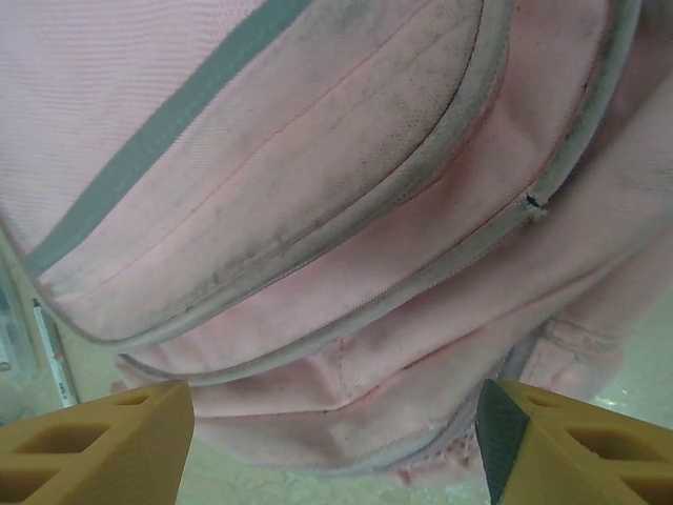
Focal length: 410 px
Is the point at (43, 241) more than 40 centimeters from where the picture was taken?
Nope
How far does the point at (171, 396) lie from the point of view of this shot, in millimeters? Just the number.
84
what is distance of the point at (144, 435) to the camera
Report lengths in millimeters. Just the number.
72
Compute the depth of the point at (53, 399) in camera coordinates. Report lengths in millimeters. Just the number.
381
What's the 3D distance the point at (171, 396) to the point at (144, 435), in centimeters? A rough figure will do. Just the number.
1
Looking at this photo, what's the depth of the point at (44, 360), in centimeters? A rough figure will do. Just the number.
37
